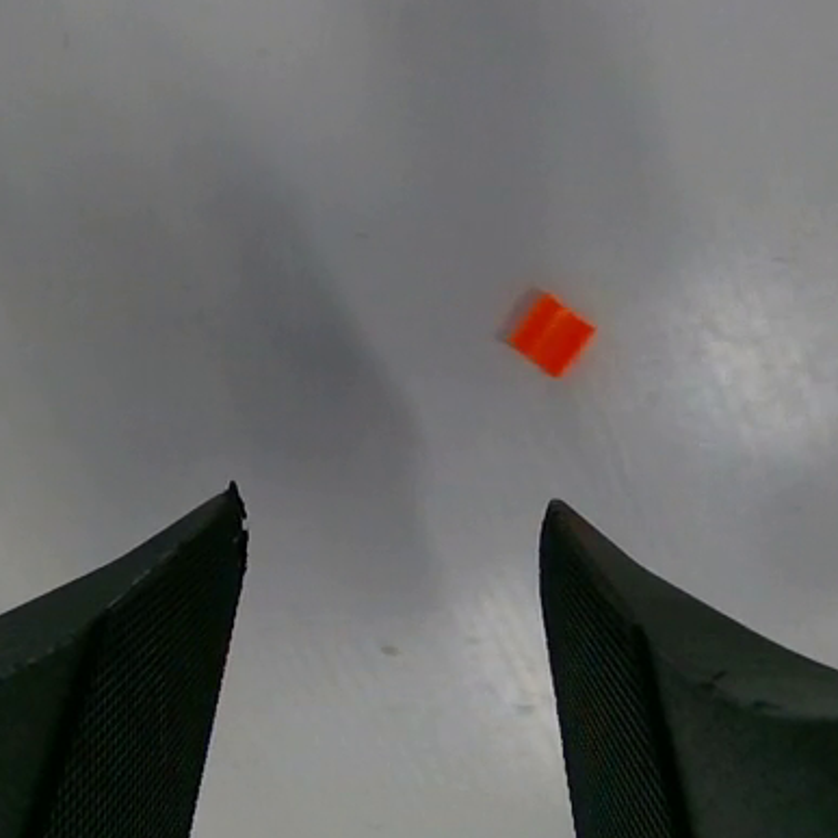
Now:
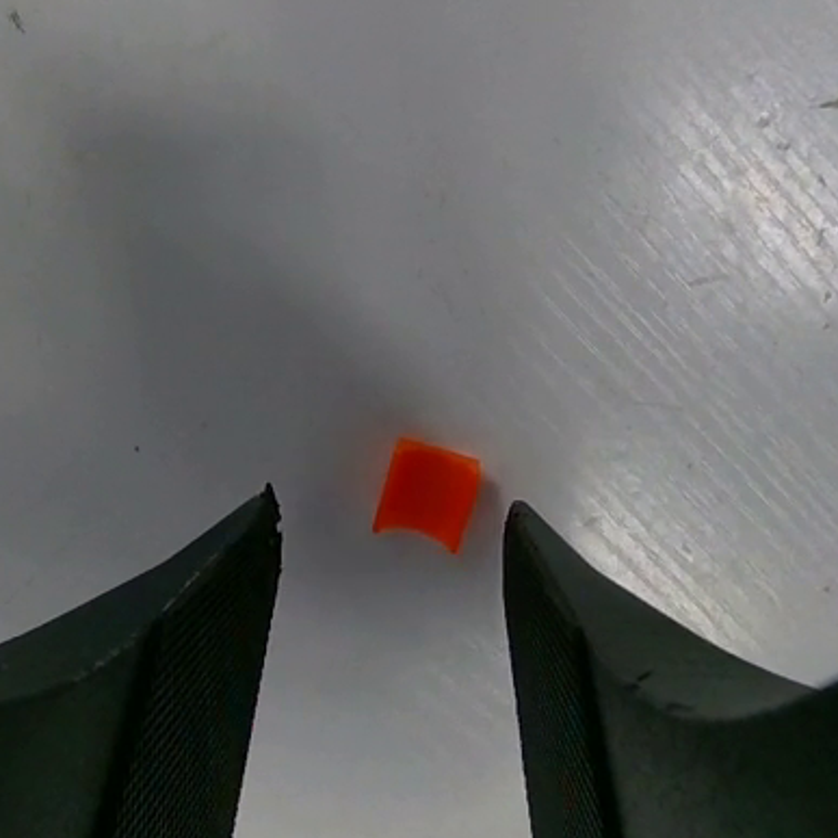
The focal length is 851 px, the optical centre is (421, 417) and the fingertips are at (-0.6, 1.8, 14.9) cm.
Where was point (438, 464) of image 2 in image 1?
[559, 309]
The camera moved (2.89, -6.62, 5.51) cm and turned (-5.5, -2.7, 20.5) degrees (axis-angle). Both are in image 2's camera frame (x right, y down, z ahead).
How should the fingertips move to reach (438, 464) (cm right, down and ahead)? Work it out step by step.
Same point in image 1: (559, 309)
Lens distortion: small
Corrected for the turn = (559, 309) rotated by (5.5, 2.7, -20.5) degrees = (540, 175)
Parallax in y = 175 - 464 = -289 px
Pixels from centre = 175 - 417 = -242 px
Depth = (focal length * move down - pixels from centre * move ahead) / parallax = (851 * (-6.62) - (-242) * 5.51) / (-289) = (-5633.62 - (-1333.42)) / (-289) = -4300.2 / (-289) = 14.9 cm
Right of the camera = (x - centre x) * depth / focal length = (438 - 421) * 14.9 / 851 = 0.3 cm
Down from the camera = (y - centre y) * depth / focal length = (464 - 417) * 14.9 / 851 = 0.8 cm
Offset = (right, down, depth) - fingertips = (0.3, 0.8, 14.9) - (-0.6, 1.8, 14.9) = (0.9, -1.0, 0.0) cm
Between the fingers? maybe
